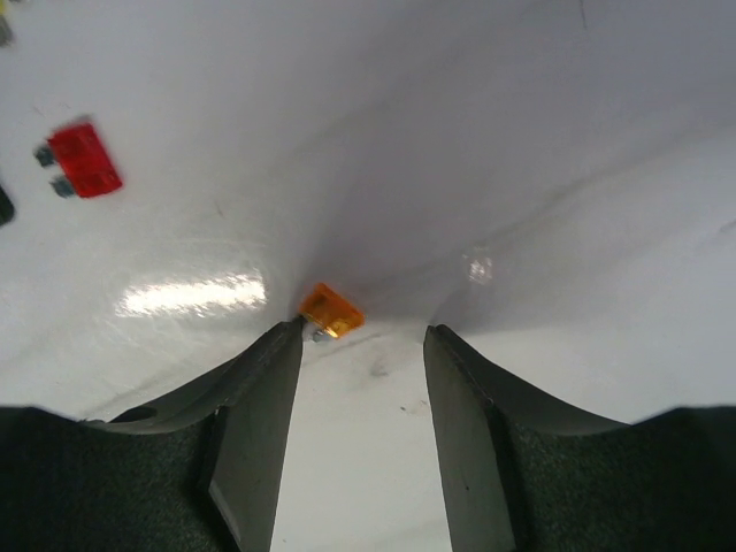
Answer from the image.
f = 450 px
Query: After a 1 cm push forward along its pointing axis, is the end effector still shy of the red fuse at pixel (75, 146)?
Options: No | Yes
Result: Yes
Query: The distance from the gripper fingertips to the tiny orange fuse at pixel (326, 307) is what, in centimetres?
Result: 1.3 cm
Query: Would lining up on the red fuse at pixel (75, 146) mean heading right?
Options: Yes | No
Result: No
